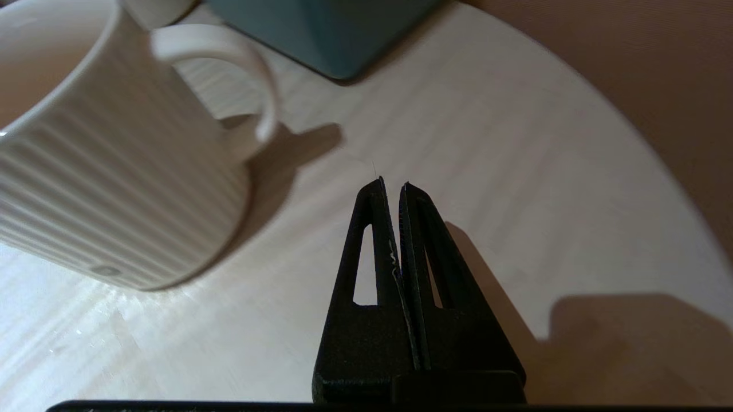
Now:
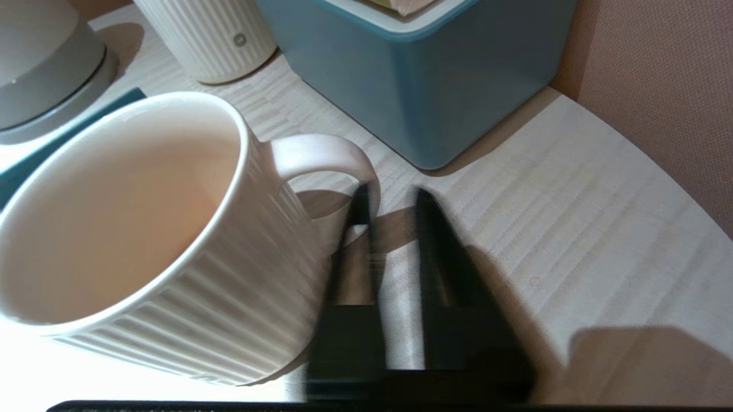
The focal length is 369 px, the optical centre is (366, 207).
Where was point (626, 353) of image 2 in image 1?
[521, 205]
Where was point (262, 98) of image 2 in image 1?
hidden
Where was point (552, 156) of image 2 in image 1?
[456, 55]
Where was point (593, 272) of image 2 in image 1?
[492, 144]
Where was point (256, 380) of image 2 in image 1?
[183, 281]
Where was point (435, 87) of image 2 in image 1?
out of view
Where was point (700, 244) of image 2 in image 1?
[583, 108]
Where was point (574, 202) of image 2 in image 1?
[475, 91]
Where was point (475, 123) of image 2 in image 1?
[378, 27]
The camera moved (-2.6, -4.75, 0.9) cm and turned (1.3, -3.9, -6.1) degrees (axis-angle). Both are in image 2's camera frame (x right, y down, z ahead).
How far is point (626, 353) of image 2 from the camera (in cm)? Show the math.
In image 1: (521, 205)
Lens distortion: small
With the camera's turn undone = (521, 205) rotated by (-1.3, 3.9, 6.1) degrees = (550, 232)
Disparity in y = 232 − 353 = -121 px
Pixels from centre = 232 − 207 = 25 px
Depth = (focal length × move down − pixels from centre × move ahead) ÷ disparity = (369 × (-4.75) − 25 × 0.9) ÷ (-121) = (-1752.75 − 22.5) ÷ (-121) = -1775.25 ÷ (-121) = 14.7 cm
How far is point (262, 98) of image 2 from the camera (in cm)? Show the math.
In image 1: hidden, so can't triangulate
Depth by eye ≈ 28.2 cm
